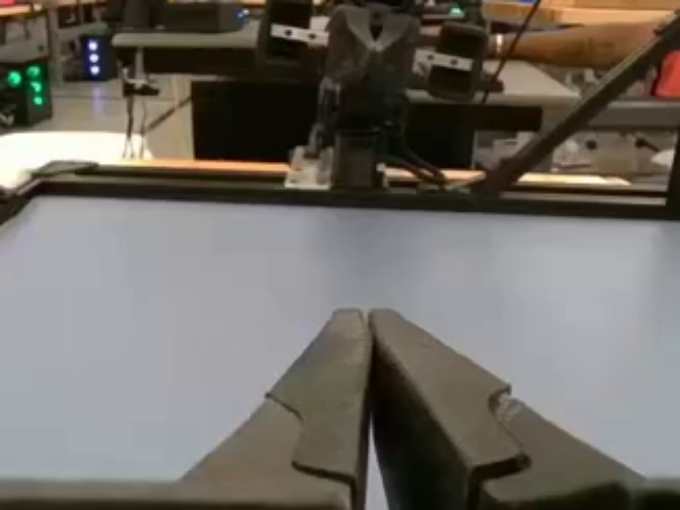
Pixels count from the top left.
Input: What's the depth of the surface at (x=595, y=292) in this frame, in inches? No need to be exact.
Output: 23 in.
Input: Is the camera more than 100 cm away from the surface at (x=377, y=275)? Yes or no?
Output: No.
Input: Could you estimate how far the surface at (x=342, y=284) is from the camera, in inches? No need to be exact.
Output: 22 in.
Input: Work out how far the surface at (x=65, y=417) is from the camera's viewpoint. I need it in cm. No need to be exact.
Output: 37 cm.
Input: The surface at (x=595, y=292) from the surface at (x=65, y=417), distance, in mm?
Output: 426 mm.
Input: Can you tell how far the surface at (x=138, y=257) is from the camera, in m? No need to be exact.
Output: 0.60 m.
